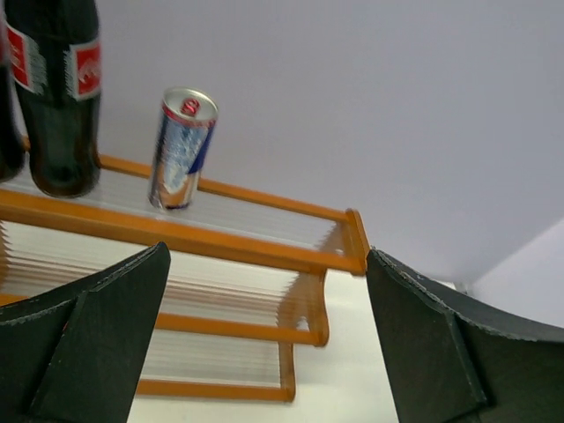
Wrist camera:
Depth comparison between the point at column 439, row 16 and the shelf can at column 182, row 150: which is farther? Reply in plain English. The point at column 439, row 16 is farther.
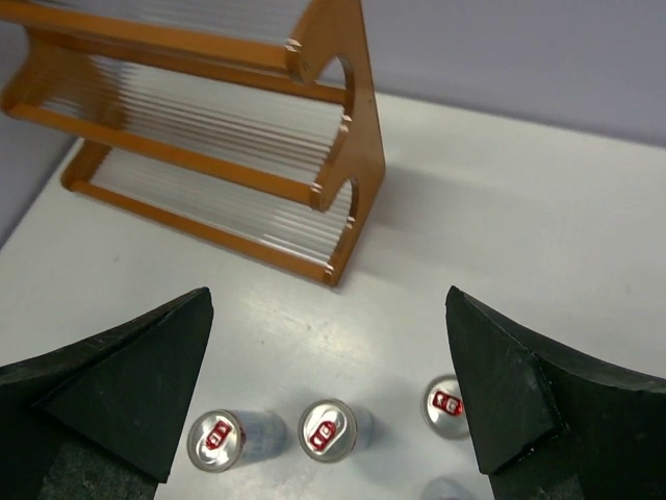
Depth comparison between the desk at column 541, row 208 and the point at column 106, row 242: which is farther? Reply in plain English. The point at column 106, row 242 is farther.
